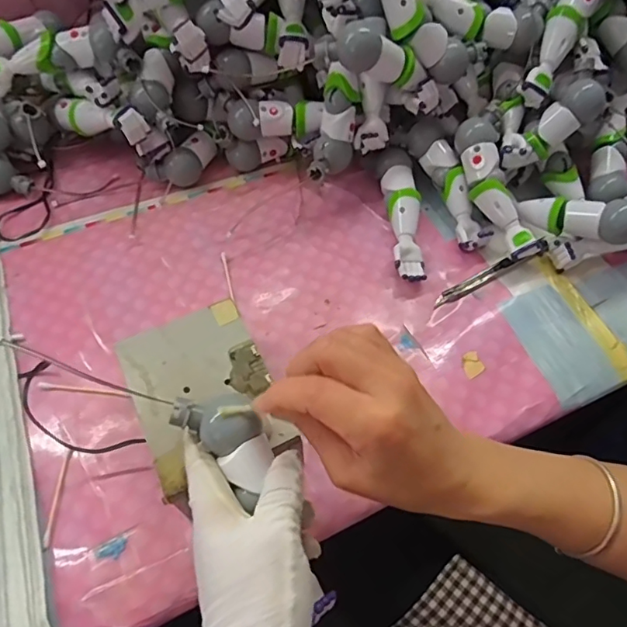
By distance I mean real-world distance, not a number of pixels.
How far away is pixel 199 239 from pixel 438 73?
0.26 meters

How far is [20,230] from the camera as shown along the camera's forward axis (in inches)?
20.31

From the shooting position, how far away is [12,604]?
327 mm

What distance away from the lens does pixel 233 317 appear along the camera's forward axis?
0.40 m

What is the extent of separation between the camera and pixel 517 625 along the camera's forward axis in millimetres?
420

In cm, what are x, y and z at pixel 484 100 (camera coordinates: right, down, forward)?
(16.5, -20.4, 51.6)

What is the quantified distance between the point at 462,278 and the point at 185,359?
0.850 ft

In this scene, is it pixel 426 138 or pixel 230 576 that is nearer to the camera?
pixel 230 576

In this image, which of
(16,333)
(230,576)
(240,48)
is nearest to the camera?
(230,576)

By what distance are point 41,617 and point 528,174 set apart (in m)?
0.55

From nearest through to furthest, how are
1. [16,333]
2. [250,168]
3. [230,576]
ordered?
1. [230,576]
2. [16,333]
3. [250,168]

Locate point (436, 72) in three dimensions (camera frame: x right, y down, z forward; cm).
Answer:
(10.9, -21.3, 47.8)

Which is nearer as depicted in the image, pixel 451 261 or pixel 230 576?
pixel 230 576

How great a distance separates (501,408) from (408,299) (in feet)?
0.41

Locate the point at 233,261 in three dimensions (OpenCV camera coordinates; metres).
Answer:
(-0.073, -0.047, 0.495)

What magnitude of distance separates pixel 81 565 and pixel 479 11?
53.2cm

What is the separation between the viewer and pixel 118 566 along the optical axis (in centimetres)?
35.4

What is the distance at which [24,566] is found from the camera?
1.123 feet

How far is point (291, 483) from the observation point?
0.937ft

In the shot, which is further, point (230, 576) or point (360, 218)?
point (360, 218)

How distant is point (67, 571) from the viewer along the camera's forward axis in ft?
1.15

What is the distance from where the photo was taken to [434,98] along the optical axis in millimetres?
485

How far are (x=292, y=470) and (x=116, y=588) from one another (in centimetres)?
15.8
